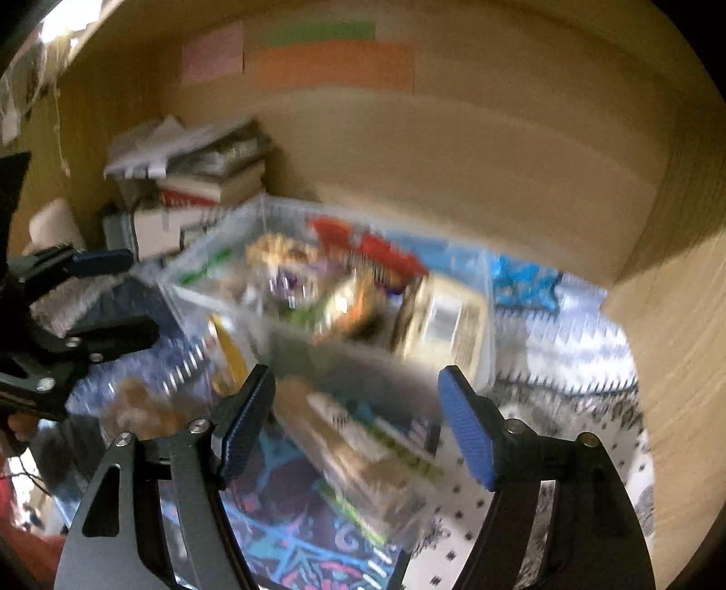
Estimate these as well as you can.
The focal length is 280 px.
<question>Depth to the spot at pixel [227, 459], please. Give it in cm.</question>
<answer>6.3 centimetres.</answer>
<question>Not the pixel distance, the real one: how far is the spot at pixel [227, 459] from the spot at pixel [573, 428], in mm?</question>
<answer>271 millimetres.</answer>
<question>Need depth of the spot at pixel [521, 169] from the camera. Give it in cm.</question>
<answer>23.8 centimetres.</answer>
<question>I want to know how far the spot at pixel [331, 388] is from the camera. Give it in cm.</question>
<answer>20.6 centimetres.</answer>
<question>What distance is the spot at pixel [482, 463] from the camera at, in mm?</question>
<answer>63 millimetres.</answer>
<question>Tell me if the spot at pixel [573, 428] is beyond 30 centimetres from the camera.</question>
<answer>No.</answer>
